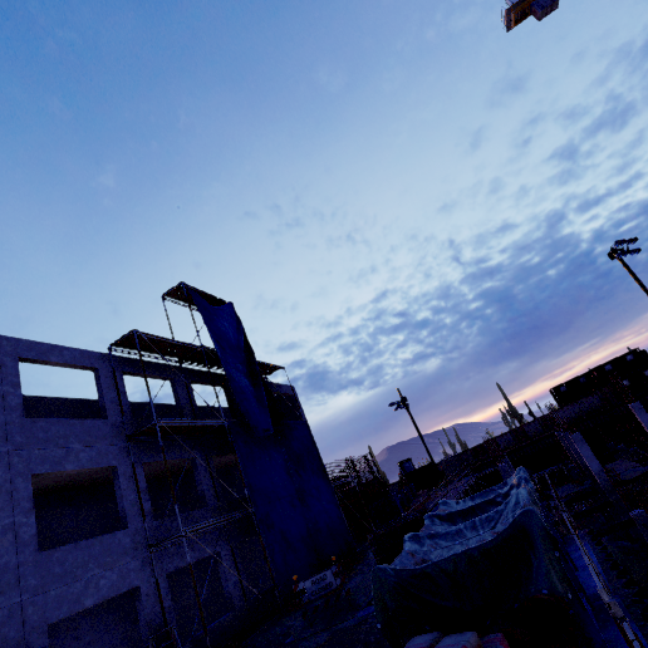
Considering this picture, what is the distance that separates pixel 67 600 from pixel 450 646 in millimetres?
12197

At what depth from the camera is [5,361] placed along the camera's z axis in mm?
13174

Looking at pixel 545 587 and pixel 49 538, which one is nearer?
pixel 545 587

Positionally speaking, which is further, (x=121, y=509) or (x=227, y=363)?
(x=227, y=363)

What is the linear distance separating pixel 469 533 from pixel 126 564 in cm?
1175

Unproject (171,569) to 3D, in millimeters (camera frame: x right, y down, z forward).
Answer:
(-5417, 8787, 14239)

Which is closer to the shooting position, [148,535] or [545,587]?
[545,587]

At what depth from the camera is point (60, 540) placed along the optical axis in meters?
15.5

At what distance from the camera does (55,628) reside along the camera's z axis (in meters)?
13.9

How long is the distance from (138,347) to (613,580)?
15968mm

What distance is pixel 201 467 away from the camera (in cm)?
1810

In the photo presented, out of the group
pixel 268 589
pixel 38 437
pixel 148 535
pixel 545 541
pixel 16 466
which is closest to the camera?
pixel 545 541

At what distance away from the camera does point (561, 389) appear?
57.8m

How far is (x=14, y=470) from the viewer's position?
461 inches

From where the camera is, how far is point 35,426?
12.9 meters

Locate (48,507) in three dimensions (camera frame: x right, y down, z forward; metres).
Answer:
(-10.72, 7.22, 15.73)

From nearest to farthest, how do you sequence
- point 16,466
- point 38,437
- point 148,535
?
point 16,466 → point 38,437 → point 148,535

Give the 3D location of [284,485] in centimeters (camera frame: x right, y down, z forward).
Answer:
(-194, 803, 1972)

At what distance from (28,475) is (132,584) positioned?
4.75m

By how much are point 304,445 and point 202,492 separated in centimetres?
737

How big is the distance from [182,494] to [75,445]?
945 centimetres

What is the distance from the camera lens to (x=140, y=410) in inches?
872

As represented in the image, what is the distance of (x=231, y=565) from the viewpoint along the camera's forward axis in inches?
654
